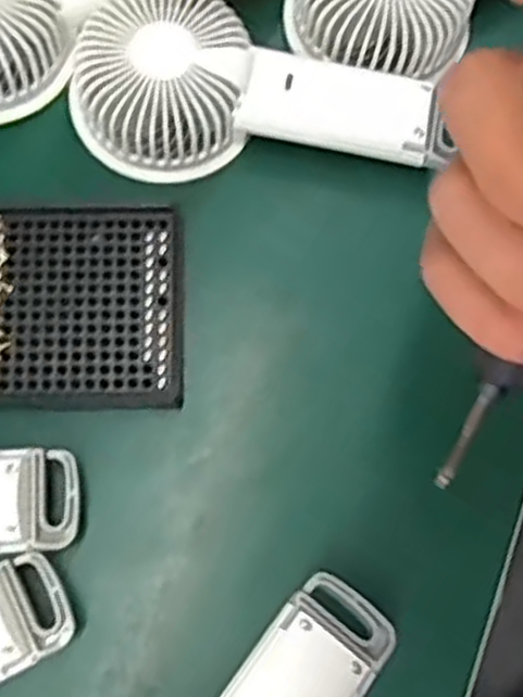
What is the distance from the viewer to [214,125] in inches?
14.76

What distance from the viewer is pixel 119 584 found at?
1.159 ft

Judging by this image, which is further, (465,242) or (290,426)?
(290,426)

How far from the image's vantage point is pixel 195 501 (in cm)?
36.1

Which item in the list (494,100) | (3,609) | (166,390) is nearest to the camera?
(494,100)

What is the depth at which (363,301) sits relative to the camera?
0.391m

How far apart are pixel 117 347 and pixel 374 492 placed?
0.420 ft

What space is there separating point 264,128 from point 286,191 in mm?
31

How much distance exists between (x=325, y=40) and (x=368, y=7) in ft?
0.079

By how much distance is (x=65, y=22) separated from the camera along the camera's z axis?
0.379 m

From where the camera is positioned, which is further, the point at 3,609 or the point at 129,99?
the point at 129,99

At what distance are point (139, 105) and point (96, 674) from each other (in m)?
0.240

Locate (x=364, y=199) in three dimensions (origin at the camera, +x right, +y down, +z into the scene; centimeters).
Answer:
(4.8, -7.0, 38.8)

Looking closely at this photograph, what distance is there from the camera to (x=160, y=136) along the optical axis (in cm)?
37.4

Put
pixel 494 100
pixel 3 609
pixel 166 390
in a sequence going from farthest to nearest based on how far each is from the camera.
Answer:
pixel 166 390 > pixel 3 609 > pixel 494 100

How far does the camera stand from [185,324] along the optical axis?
38.1cm

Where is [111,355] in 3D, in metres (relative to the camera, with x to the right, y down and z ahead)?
(-0.065, 0.002, 0.360)

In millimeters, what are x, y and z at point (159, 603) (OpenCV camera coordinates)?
(-42, 104, 351)

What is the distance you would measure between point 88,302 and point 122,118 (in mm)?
83

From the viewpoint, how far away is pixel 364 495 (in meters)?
0.371

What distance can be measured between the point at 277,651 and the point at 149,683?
72 millimetres

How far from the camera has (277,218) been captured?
0.390 metres

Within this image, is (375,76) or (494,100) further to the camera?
(375,76)
